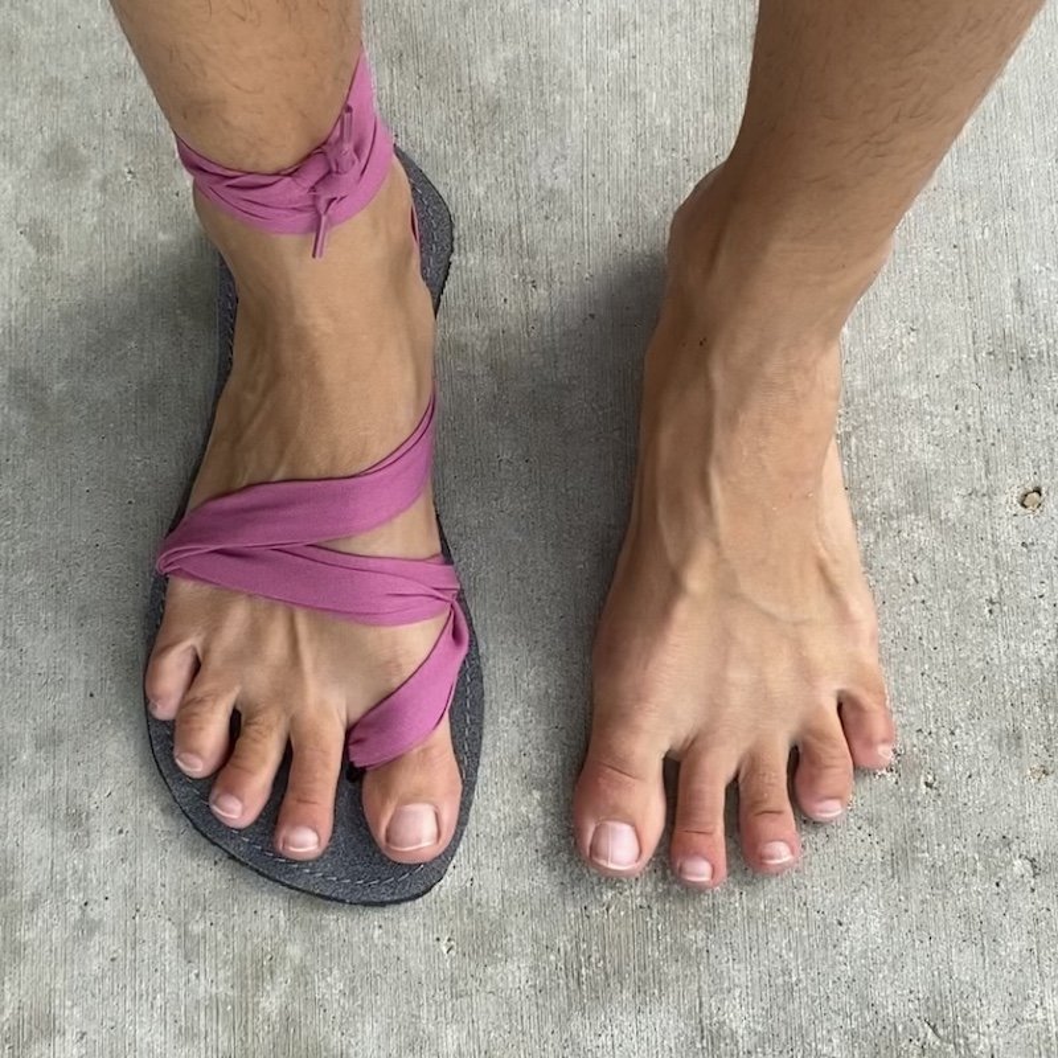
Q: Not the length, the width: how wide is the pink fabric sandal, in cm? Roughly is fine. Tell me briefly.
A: Probably around 9 cm.
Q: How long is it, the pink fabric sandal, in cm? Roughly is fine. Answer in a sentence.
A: It comes to about 27 cm.
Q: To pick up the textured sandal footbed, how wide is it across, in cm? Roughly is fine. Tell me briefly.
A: Somewhere near 11 cm.
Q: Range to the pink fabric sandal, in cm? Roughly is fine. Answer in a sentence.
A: That's 56 cm.
